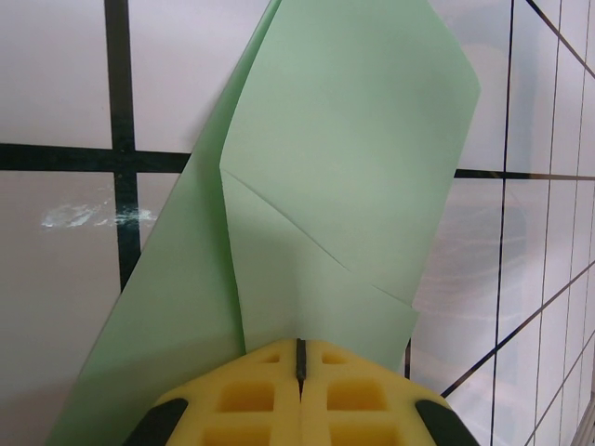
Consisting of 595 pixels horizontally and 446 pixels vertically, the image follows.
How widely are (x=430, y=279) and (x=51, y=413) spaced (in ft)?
0.430

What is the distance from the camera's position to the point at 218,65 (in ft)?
0.253

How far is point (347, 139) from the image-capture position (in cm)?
10.5

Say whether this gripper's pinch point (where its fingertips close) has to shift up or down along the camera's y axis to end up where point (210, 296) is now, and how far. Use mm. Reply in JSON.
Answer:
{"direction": "up", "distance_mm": 19}

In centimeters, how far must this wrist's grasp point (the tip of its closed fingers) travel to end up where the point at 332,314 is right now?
1.7

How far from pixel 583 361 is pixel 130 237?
54.6 cm

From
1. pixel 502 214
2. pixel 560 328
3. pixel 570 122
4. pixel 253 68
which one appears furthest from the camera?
pixel 560 328

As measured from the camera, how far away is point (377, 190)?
4.61 inches

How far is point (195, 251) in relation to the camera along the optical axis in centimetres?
7.6

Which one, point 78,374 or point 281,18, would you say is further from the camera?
point 281,18

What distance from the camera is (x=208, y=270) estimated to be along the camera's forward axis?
3.10 inches

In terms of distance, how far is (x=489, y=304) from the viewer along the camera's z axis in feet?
0.652

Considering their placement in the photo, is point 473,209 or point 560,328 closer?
point 473,209

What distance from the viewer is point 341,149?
0.103 metres

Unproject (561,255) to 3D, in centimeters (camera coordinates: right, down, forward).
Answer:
(22.8, 2.6, 31.3)

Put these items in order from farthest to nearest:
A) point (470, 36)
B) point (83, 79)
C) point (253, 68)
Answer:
point (470, 36) → point (253, 68) → point (83, 79)

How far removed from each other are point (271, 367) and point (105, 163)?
0.164 feet

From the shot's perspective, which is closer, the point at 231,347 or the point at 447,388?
the point at 231,347

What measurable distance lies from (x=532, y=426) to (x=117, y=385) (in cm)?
33.3

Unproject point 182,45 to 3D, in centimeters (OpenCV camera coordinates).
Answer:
(-2.2, -3.5, 7.1)

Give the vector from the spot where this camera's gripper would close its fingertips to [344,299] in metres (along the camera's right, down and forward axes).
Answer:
(0.013, -0.012, 0.015)

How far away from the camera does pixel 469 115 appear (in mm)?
164

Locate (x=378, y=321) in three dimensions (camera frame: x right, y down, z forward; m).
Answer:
(0.028, 0.032, 0.122)

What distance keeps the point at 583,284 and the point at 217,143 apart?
1.536 feet

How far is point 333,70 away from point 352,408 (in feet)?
0.270

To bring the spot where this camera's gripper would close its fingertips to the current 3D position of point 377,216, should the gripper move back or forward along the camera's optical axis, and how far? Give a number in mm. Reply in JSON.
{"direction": "forward", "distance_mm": 24}

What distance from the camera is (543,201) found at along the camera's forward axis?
0.857ft
